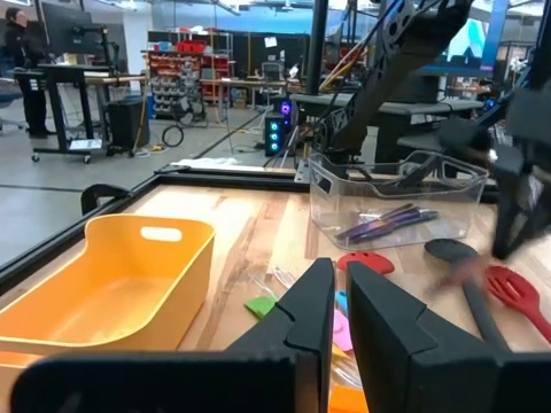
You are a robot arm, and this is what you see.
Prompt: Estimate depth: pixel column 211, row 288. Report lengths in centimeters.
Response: 43.1

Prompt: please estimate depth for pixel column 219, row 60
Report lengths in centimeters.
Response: 443.0

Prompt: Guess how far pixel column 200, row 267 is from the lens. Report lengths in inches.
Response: 14.2

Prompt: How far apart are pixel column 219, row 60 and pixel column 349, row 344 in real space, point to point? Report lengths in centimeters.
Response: 454.8

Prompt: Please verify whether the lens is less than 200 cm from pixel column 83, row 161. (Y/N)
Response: N.

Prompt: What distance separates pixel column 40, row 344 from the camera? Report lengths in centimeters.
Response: 25.1

